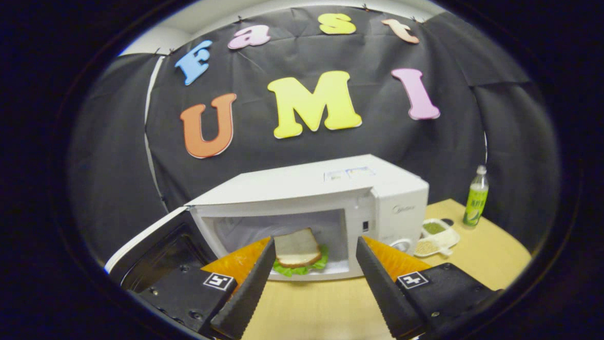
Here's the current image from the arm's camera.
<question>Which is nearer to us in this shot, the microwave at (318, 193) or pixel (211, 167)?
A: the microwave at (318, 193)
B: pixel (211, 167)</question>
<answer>A</answer>
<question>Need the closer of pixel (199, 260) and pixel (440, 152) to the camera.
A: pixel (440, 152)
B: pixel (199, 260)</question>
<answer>B</answer>
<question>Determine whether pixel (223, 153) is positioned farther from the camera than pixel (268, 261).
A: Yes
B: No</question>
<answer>A</answer>
